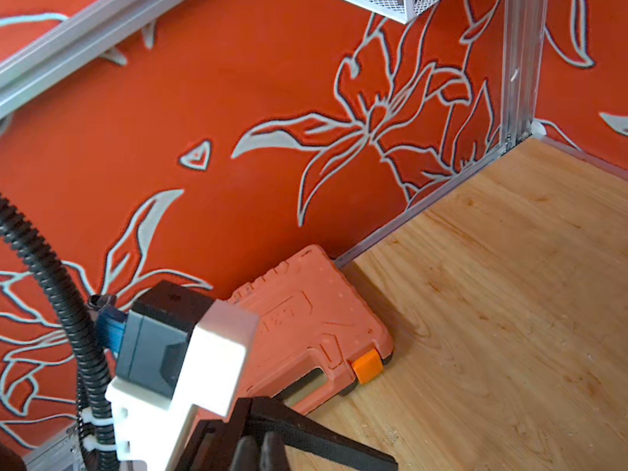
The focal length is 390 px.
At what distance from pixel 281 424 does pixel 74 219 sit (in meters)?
0.372

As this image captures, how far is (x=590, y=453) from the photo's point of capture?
41.2 centimetres

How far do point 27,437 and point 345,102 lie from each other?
0.665 m

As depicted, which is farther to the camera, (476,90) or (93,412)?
(476,90)

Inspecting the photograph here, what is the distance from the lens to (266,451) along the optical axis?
86mm

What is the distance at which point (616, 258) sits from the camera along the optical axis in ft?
1.716

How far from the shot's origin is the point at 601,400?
43.7 cm

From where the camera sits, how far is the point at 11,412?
0.515 m

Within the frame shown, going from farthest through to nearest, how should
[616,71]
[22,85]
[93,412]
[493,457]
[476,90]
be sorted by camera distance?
1. [476,90]
2. [616,71]
3. [493,457]
4. [22,85]
5. [93,412]

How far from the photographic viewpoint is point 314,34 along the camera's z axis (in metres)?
0.463

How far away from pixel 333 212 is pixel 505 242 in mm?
240

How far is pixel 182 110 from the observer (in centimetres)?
42.7

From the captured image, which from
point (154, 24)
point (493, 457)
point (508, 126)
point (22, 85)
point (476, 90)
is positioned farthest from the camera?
point (508, 126)

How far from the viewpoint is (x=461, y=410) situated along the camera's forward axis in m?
0.462

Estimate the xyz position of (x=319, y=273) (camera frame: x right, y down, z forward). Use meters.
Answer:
(0.003, 0.050, 0.560)

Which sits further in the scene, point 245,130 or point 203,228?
point 203,228

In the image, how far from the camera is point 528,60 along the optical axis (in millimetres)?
632

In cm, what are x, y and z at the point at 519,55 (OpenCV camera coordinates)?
(29.7, -24.8, 62.6)

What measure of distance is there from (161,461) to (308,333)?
38.2 cm

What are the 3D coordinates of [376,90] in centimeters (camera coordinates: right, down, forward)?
(8.1, -18.5, 55.2)

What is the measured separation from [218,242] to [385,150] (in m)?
0.285

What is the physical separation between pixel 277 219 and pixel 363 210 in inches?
6.20

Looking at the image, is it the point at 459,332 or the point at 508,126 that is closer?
the point at 459,332
